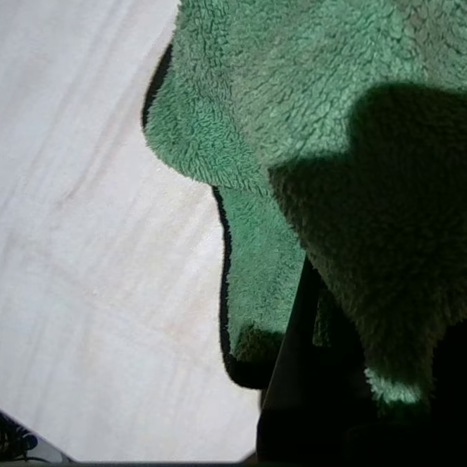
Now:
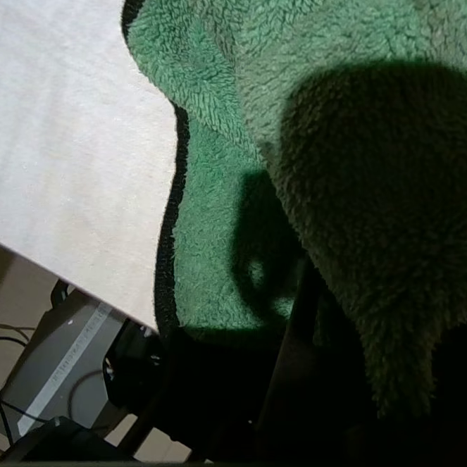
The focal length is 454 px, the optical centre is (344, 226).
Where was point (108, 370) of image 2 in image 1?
hidden
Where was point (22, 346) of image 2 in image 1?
hidden
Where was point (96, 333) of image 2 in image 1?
hidden
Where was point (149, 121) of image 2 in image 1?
[142, 357]
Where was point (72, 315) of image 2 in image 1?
hidden
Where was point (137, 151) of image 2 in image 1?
[134, 379]
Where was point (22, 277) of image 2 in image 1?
hidden
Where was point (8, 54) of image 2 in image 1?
[43, 304]
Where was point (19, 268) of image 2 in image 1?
hidden
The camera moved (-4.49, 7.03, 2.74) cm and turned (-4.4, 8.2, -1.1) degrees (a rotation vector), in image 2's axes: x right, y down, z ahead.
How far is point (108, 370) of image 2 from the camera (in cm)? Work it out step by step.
Same point in image 1: hidden, so can't triangulate
Depth ≈ 72.8 cm
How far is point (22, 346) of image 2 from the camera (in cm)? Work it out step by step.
Same point in image 1: hidden, so can't triangulate
Depth ≈ 93.1 cm
